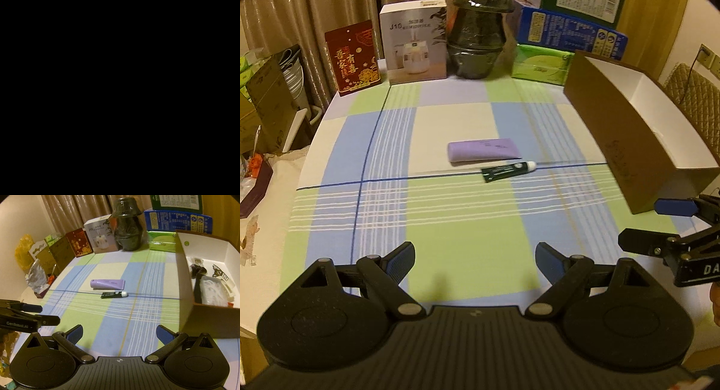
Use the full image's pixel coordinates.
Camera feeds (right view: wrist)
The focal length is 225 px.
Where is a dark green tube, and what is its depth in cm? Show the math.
Pixel: (507, 171)
Edges: (482, 175), (536, 166)
Span in pixels = √((536 − 482)² + (175 − 166)²) = 55 px
Physical span ≈ 8.3 cm
Distance = focal length × physical span / span in pixels = 225 × 8.3 / 55 = 34.0 cm
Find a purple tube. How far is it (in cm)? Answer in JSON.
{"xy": [483, 151], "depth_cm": 31.9}
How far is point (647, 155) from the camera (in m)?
0.251
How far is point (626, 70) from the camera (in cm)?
41.3
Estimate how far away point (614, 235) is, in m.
0.274
